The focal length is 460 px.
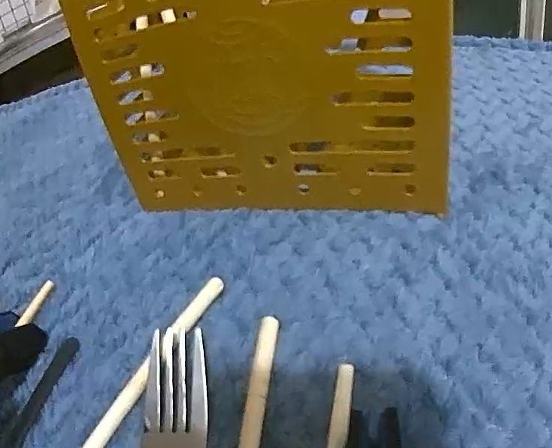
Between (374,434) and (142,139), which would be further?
(142,139)

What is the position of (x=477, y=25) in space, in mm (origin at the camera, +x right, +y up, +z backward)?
(522, 573, -1117)

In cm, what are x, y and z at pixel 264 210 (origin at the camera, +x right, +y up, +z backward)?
(-0.5, 0.6, -21.1)

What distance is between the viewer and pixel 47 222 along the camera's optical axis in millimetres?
256

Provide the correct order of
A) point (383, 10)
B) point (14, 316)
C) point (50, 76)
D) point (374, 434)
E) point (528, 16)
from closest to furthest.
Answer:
point (374, 434) < point (383, 10) < point (14, 316) < point (50, 76) < point (528, 16)

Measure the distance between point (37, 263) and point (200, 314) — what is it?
118 millimetres

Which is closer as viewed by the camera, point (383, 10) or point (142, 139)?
point (383, 10)

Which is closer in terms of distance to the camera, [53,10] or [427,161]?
[427,161]

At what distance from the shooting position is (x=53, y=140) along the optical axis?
352 millimetres

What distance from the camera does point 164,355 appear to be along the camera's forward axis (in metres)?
0.158

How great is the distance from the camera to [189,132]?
19.5cm

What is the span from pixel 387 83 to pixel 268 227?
80 mm

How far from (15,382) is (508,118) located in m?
0.282

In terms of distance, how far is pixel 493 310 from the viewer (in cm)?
14.5

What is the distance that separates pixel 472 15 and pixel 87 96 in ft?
3.514

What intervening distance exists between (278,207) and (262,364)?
0.084 m

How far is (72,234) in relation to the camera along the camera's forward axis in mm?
238

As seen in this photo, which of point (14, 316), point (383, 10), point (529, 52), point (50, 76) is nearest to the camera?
point (383, 10)

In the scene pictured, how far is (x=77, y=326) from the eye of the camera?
0.608 ft

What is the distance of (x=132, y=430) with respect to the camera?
0.143m

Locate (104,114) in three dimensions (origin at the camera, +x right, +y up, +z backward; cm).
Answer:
(-8.0, 5.2, -20.0)

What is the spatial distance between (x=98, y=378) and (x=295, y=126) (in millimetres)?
122

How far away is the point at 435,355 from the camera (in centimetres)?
13.8
